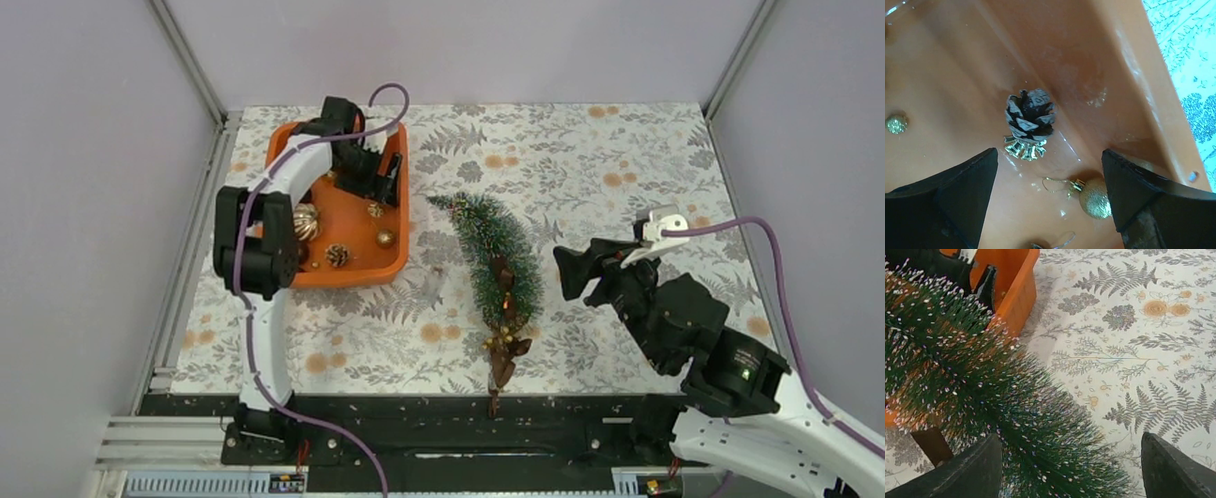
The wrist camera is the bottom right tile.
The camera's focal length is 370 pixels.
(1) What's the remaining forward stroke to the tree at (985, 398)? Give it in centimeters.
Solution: 6.9
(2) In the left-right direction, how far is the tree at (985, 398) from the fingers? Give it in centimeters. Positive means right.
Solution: -5.4
